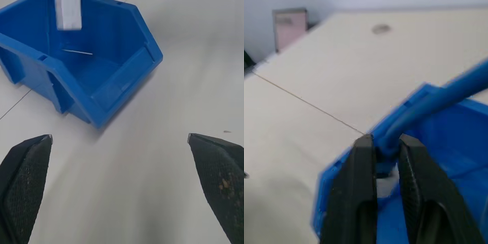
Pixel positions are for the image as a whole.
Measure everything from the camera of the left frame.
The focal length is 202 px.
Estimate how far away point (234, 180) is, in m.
0.068
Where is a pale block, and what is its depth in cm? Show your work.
Location: (67, 13)
Edge pixels: (56, 15), (81, 15)
Apparent size = 81 - 56 = 25 px
True size ≈ 2.3 cm
Depth = focal length * true size / apparent size = 202 * 2.3 / 25 = 18.6 cm
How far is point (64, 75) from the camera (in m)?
0.173
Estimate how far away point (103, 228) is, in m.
0.161
